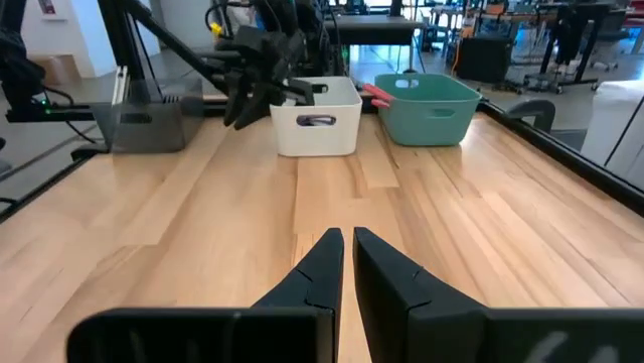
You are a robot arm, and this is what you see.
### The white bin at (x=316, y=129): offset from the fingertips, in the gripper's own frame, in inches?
0.6 left, 1.5 down and 14.8 forward

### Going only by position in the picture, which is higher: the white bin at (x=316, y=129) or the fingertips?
The white bin at (x=316, y=129)

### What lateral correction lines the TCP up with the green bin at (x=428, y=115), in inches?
6.1 right

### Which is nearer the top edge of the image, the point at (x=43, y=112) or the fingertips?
The point at (x=43, y=112)

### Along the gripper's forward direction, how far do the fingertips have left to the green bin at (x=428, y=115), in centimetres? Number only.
40.7

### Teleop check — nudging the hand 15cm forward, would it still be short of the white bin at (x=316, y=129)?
Yes

